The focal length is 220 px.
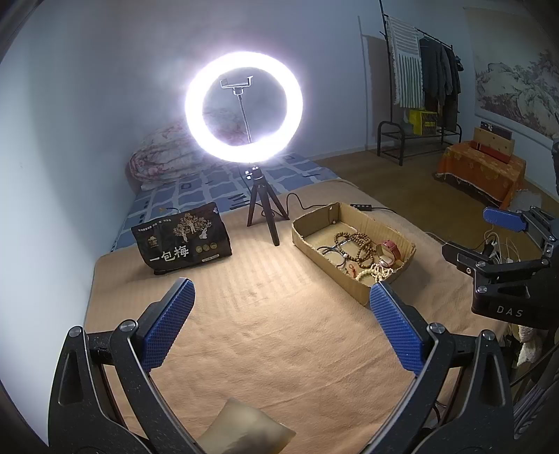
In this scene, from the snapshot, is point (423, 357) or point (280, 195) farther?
point (280, 195)

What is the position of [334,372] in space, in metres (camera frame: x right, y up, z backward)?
(0.087, -0.239, -0.271)

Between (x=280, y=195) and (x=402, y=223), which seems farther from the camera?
(x=280, y=195)

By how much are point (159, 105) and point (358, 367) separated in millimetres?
1737

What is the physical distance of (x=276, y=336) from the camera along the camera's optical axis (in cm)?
34.2

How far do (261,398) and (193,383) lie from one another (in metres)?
0.12

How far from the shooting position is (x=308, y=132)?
184.3cm

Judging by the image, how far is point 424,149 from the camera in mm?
2049

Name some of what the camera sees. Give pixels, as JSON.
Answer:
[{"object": "pale cushion", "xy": [244, 429]}]

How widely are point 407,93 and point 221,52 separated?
1.68 metres

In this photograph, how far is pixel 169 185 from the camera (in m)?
1.08

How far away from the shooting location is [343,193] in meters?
0.74

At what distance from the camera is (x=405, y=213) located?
114.0cm

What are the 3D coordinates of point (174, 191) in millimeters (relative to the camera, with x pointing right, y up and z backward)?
(-534, 146, -993)

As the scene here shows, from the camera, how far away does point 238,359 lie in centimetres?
30.8

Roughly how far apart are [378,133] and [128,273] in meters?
2.17

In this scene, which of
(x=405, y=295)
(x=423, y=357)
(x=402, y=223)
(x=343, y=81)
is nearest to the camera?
(x=423, y=357)

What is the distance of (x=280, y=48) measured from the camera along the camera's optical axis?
1348mm
